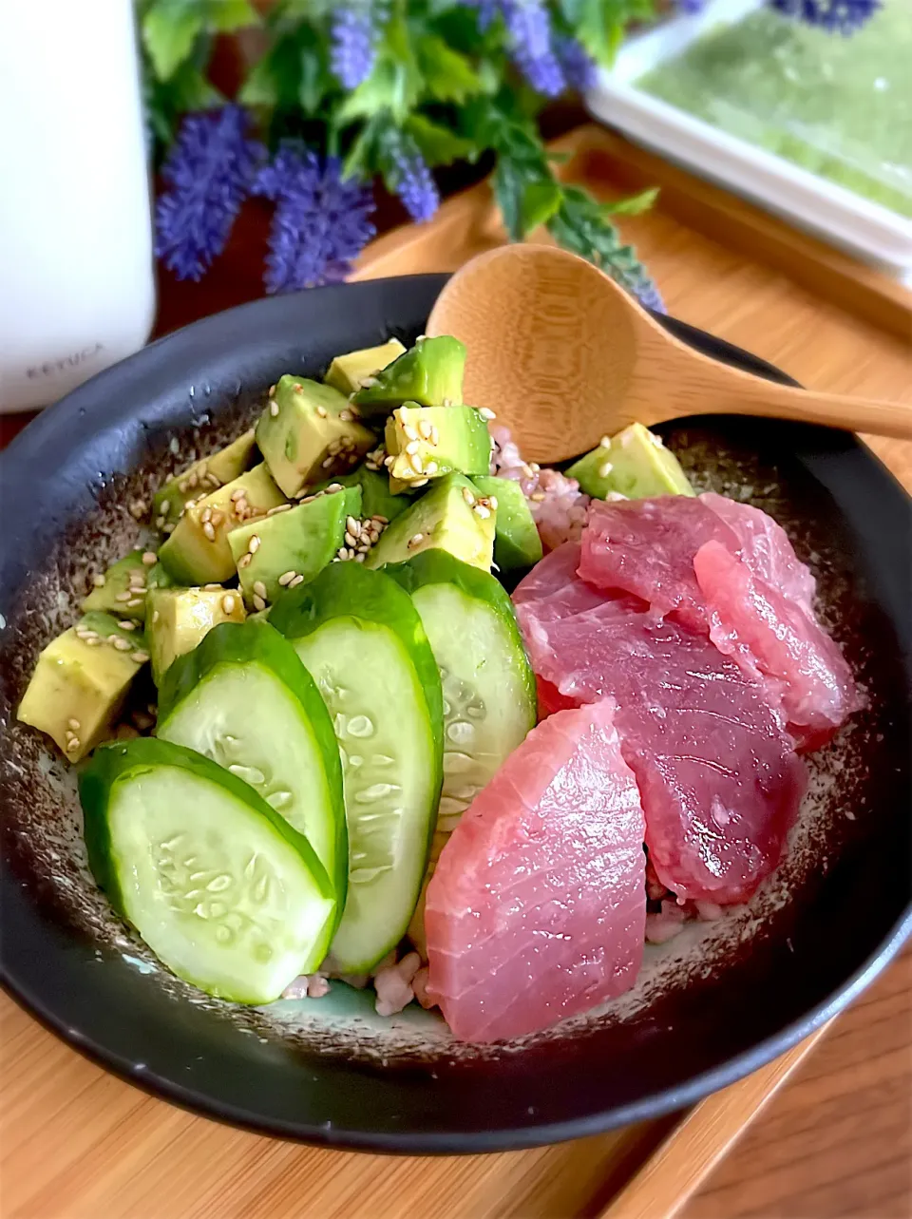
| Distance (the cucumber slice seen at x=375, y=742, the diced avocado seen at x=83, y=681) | 61 mm |
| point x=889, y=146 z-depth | 422 mm |
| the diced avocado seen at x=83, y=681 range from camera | 278 mm |
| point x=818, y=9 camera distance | 455 mm |
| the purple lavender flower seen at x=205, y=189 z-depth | 399 mm |
